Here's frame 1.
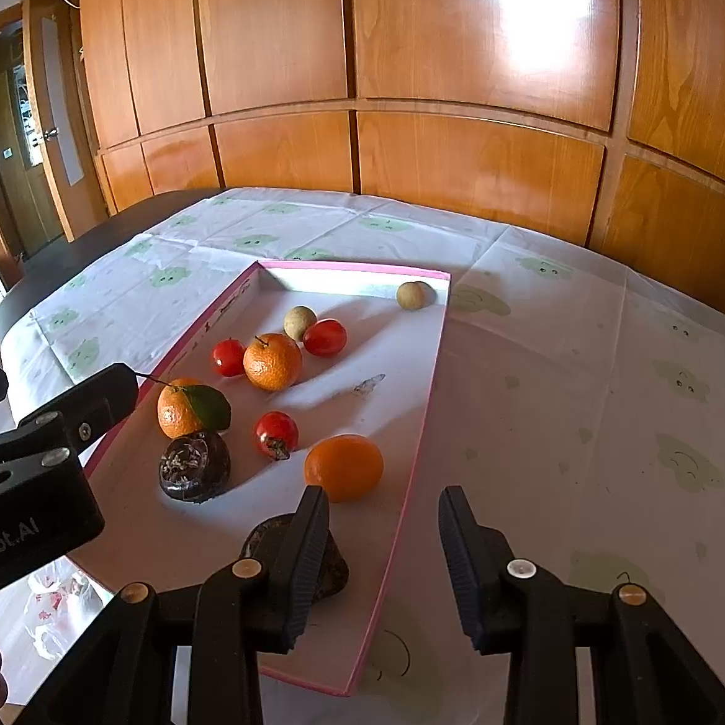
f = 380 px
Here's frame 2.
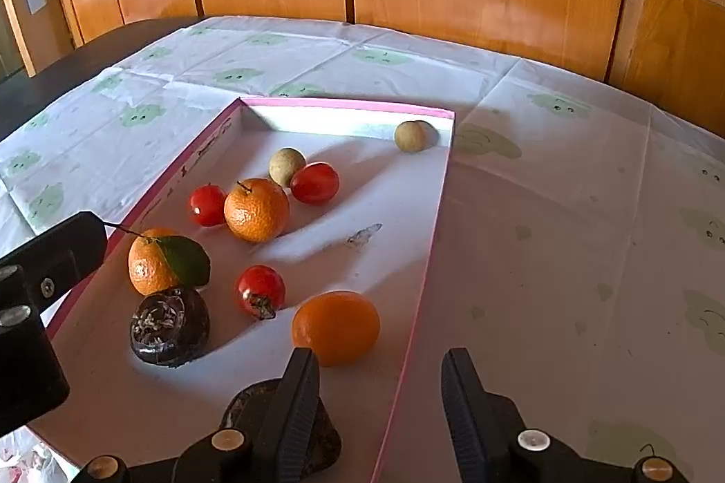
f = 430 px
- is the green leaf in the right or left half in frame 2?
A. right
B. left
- B. left
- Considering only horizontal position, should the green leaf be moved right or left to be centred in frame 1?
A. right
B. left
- A. right
